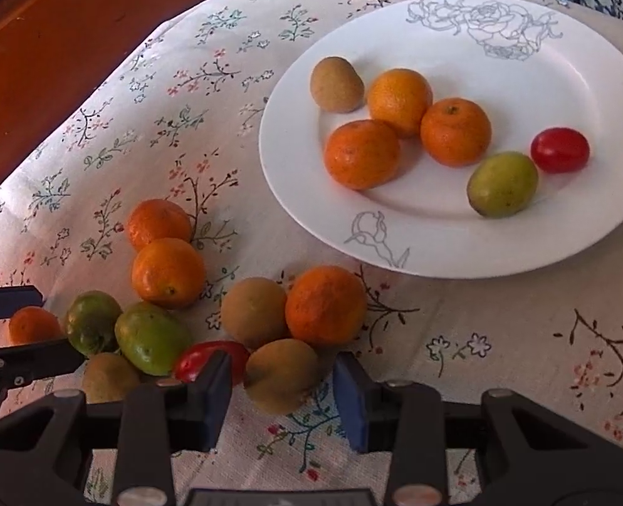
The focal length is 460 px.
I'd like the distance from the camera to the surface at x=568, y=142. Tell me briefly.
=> It's roughly 169 mm from the lens.
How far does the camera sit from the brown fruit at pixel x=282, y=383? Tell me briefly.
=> Somewhere near 154 mm.
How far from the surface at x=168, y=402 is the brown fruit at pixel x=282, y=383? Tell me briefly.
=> approx 67 mm
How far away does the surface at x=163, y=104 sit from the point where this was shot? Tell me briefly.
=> Estimated at 317 mm.
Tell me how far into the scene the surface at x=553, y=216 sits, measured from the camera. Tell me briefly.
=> The surface at x=553, y=216 sits about 167 mm away.
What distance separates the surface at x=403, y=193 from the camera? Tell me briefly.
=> It's 201 mm away.
